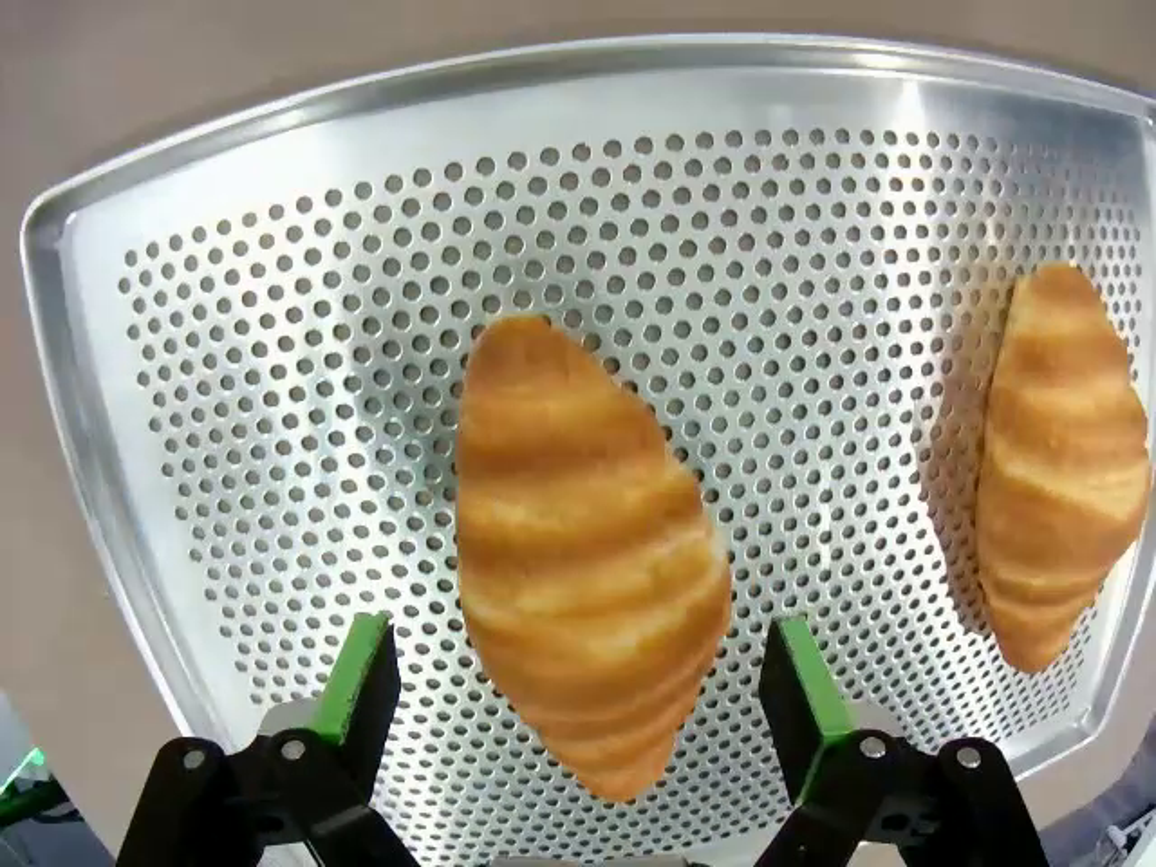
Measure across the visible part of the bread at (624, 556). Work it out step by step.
True size ≈ 6.4 cm
Edges: (460, 560), (723, 554)
Apparent size = sqrt((723 - 460)^2 + (560 - 554)^2) = 263 px
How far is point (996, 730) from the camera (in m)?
0.238
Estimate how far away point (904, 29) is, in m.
0.149
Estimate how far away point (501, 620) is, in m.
0.146
